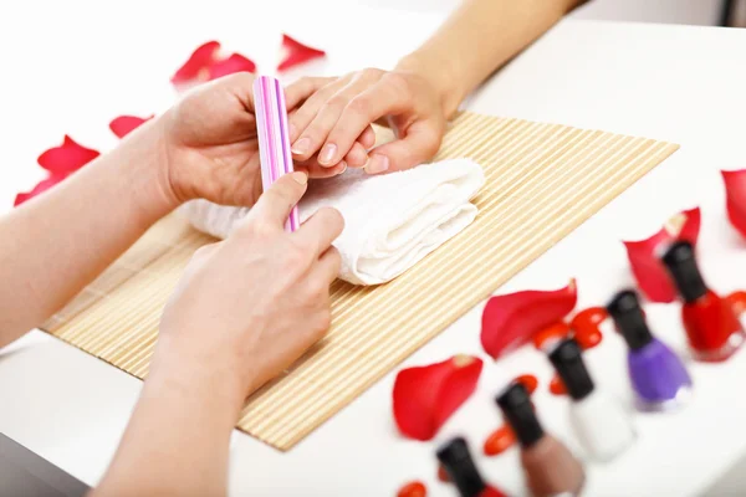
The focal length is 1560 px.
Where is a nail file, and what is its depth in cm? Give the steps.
Position in the image: (272, 136)
Edge pixels: (264, 76), (286, 230)
Span in the image = √((286 - 264)² + (230 - 76)²) = 156 px
Physical span ≈ 10.3 cm
Depth = focal length · physical span / span in the image = 1560 · 10.3 / 156 = 103.0 cm
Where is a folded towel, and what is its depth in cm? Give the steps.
Position in the image: (378, 214)
Edge pixels: (194, 226), (475, 206)
Span in the image = √((475 - 194)² + (226 - 206)²) = 282 px
Physical span ≈ 18.2 cm
Depth = focal length · physical span / span in the image = 1560 · 18.2 / 282 = 100.7 cm
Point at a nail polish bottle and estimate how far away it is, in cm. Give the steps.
Position in the image: (649, 358)
Edge pixels: (617, 293), (673, 408)
Span in the image = √((673 - 617)² + (408 - 293)²) = 128 px
Physical span ≈ 6.7 cm
Depth = focal length · physical span / span in the image = 1560 · 6.7 / 128 = 81.7 cm
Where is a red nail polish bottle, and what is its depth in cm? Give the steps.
Position in the image: (703, 308)
Edge pixels: (673, 244), (725, 359)
Span in the image = √((725 - 673)² + (359 - 244)²) = 126 px
Physical span ≈ 6.8 cm
Depth = focal length · physical span / span in the image = 1560 · 6.8 / 126 = 84.2 cm
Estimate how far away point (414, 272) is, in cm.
99.8
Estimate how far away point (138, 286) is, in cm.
112.5
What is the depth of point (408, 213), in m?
0.99
